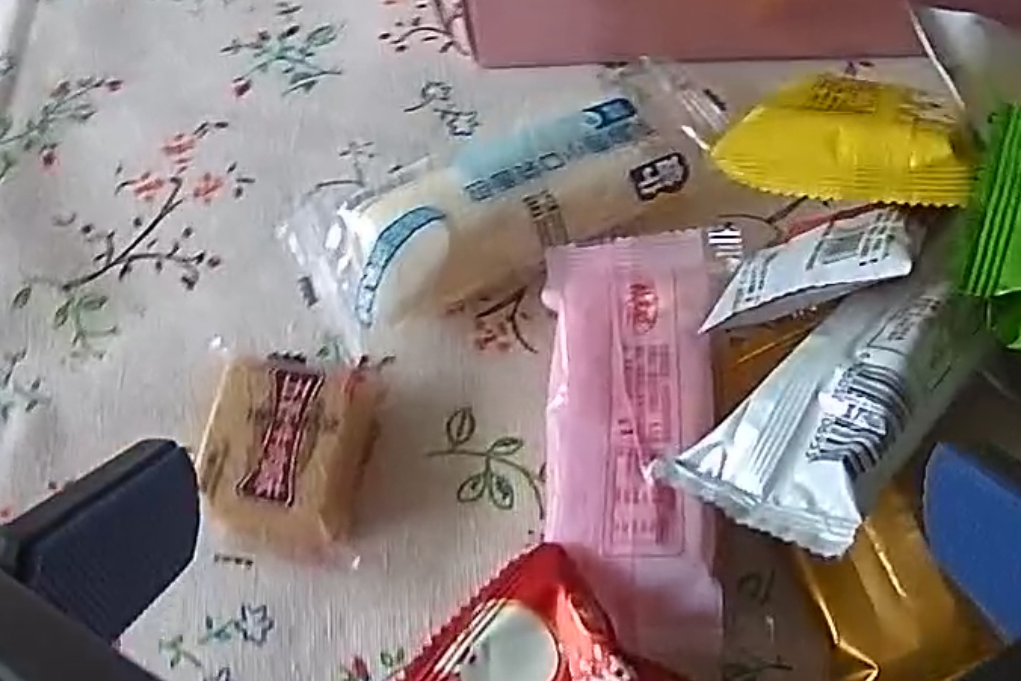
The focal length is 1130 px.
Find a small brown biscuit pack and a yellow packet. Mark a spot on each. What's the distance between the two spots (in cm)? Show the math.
Small brown biscuit pack: at (287, 444), depth ≈ 24.8 cm
Yellow packet: at (851, 142), depth ≈ 24.8 cm
Gap in the image plane ≈ 14.5 cm
Depth gap = 24.8 − 24.8 = 0.0 cm
Total distance = √(gap in the image plane² + depth gap²) = √(14.5² + 0.0²) = 14.5 cm
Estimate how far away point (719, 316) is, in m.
0.247
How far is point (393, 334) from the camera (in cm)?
28.4
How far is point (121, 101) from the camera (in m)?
0.342
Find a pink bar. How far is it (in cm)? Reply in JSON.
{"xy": [627, 414], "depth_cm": 24.1}
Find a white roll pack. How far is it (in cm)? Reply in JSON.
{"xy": [481, 203], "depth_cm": 28.2}
